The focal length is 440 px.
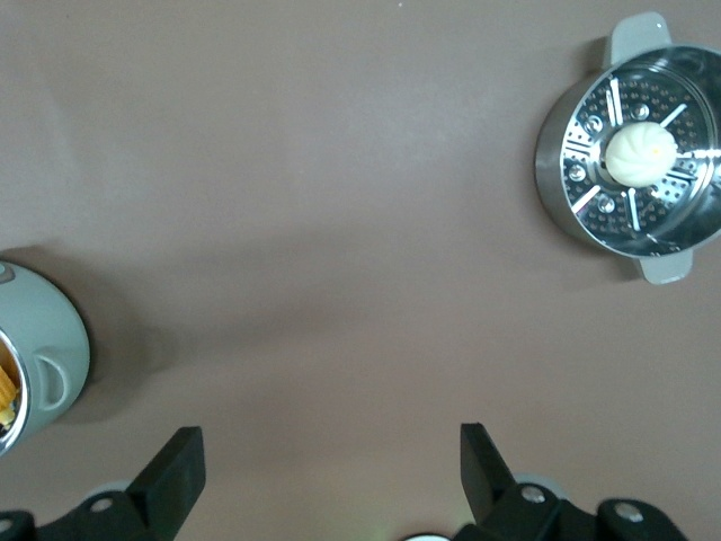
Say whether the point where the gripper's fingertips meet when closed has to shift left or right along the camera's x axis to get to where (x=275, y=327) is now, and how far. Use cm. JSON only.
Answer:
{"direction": "left", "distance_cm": 11.3}

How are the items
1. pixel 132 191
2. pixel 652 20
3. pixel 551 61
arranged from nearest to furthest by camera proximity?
pixel 652 20 < pixel 551 61 < pixel 132 191

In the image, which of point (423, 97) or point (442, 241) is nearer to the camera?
point (423, 97)

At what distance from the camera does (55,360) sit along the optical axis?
510 millimetres

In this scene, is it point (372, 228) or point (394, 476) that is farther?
point (394, 476)

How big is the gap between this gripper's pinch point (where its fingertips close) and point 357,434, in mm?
522

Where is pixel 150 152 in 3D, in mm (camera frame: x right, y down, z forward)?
(-276, -155, 562)

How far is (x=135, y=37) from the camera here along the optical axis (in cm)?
53.1

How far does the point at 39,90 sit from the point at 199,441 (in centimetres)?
59.8

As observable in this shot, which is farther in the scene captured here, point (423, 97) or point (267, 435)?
point (267, 435)

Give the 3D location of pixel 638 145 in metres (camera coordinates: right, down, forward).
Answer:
(0.332, -0.153, 0.522)

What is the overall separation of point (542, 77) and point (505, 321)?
1.060 ft

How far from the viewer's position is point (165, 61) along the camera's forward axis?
53.7 centimetres

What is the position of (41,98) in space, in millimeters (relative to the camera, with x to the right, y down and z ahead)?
(-408, -220, 546)

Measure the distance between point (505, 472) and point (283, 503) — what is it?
2.178ft

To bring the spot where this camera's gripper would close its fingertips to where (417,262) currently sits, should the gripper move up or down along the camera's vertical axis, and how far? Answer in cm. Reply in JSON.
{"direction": "up", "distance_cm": 7.4}

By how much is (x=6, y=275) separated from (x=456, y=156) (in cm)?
57.9

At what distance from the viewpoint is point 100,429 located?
0.65 meters

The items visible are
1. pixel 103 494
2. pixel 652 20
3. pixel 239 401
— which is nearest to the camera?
pixel 103 494

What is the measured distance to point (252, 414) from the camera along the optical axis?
645 mm

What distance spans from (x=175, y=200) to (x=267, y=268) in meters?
0.15

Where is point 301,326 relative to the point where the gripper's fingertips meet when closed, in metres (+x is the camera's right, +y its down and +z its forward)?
(-0.076, 0.016, 0.451)

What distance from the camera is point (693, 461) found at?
0.67m

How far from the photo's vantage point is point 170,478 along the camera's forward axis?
12.2cm

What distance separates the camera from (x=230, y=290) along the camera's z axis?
1.978 ft

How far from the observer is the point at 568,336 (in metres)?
0.62

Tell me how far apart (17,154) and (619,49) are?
0.75 metres
